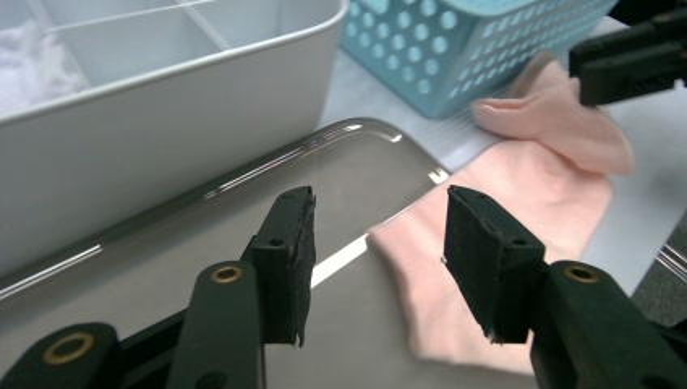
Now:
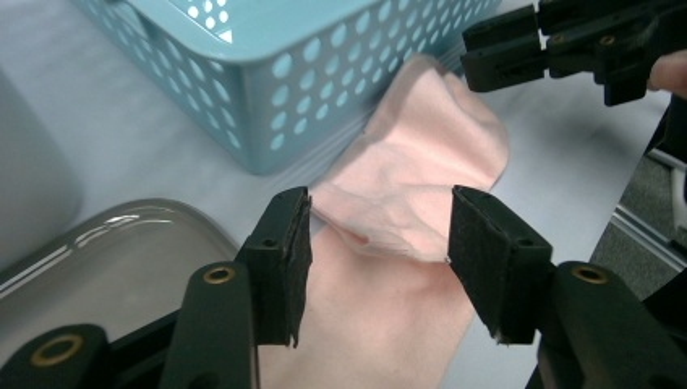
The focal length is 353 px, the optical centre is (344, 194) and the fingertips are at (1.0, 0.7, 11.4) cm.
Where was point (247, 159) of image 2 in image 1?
[427, 104]
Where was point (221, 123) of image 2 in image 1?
[417, 75]
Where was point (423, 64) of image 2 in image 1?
[550, 55]
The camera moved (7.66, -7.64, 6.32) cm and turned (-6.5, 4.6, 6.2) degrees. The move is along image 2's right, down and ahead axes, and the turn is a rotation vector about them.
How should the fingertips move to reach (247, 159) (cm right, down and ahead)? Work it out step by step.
Match in image 1: (427, 104)
Lens distortion: small
Without the rotation = (427, 104) rotated by (6.5, -4.6, -6.2) degrees = (388, 54)
Shift in x = 388 - 247 = 141 px
Pixels from centre = 388 - 344 = 44 px
Depth = (focal length * move right - pixels from centre * move ahead) / shift = (353 * 7.66 - 44 * 6.32) / 141 = (2703.98 - 278.08) / 141 = 2425.9 / 141 = 17.2 cm
Right of the camera = (x - centre x) * depth / focal length = (247 - 344) * 17.2 / 353 = -4.7 cm
Down from the camera = (y - centre y) * depth / focal length = (159 - 194) * 17.2 / 353 = -1.7 cm
Offset = (right, down, depth) - fingertips = (-4.7, -1.7, 17.2) - (1.0, 0.7, 11.4) = (-5.7, -2.4, 5.8) cm
Would closing now pinch that exact spot? no
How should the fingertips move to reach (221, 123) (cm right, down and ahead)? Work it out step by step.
Match in image 1: (417, 75)
Lens distortion: small
Without the rotation = (417, 75) rotated by (6.5, -4.6, -6.2) degrees = (375, 24)
Shift in x = 375 - 221 = 154 px
Pixels from centre = 375 - 344 = 31 px
Depth = (focal length * move right - pixels from centre * move ahead) / shift = (353 * 7.66 - 31 * 6.32) / 154 = (2703.98 - 195.92) / 154 = 2508.06 / 154 = 16.3 cm
Right of the camera = (x - centre x) * depth / focal length = (221 - 344) * 16.3 / 353 = -5.7 cm
Down from the camera = (y - centre y) * depth / focal length = (123 - 194) * 16.3 / 353 = -3.3 cm
Offset = (right, down, depth) - fingertips = (-5.7, -3.3, 16.3) - (1.0, 0.7, 11.4) = (-6.7, -4.0, 4.9) cm
Would closing now pinch that exact spot? no
